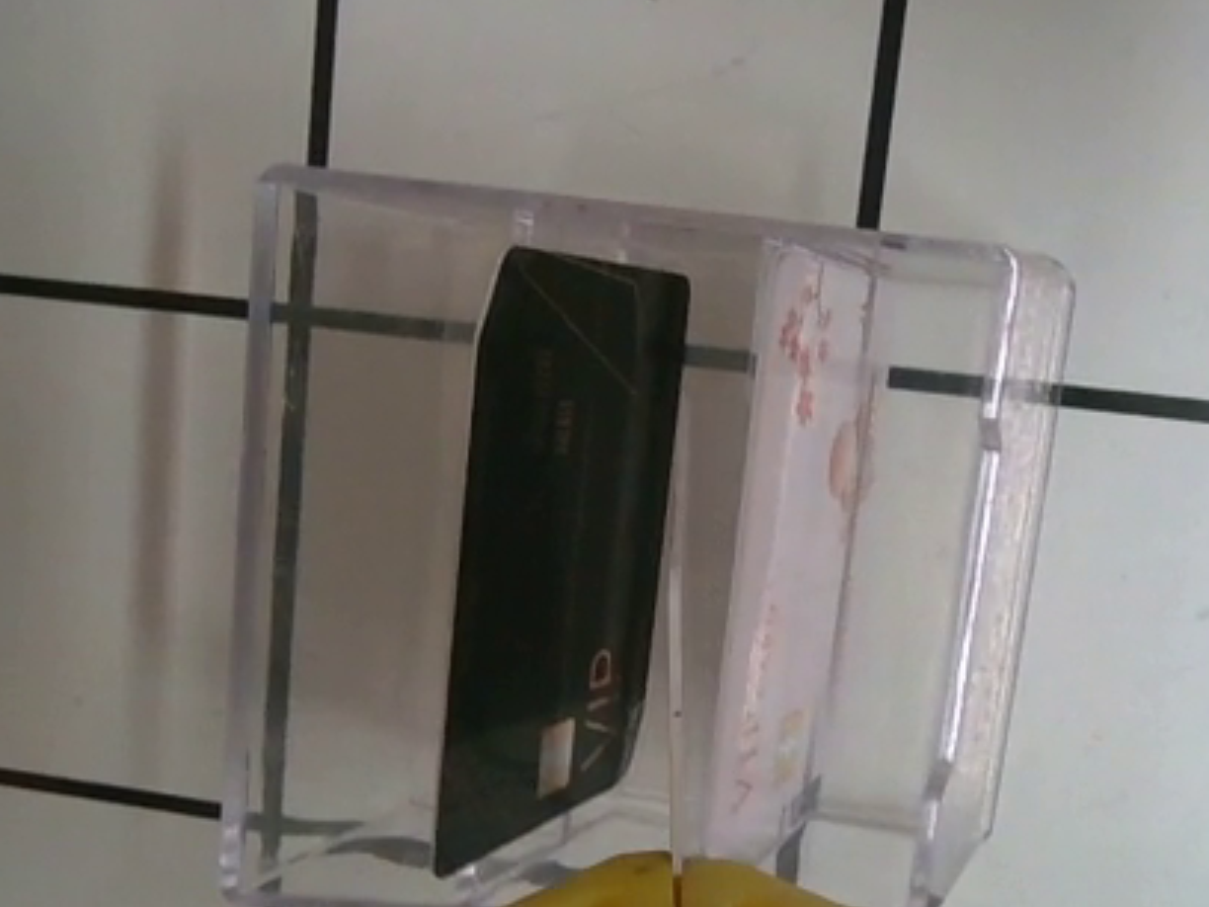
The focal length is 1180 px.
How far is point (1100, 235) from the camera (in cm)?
20.0
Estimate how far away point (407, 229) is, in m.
0.213
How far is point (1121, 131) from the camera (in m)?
0.197
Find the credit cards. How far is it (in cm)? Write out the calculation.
Position in the image: (567, 561)
Endpoints: (523, 838), (592, 261)
Span in the image = sqrt((592 - 523)**2 + (838 - 261)**2) = 581 px
True span ~ 8.5 cm
Depth = focal length * true span / span in the image = 1180 * 8.5 / 581 = 17.3 cm
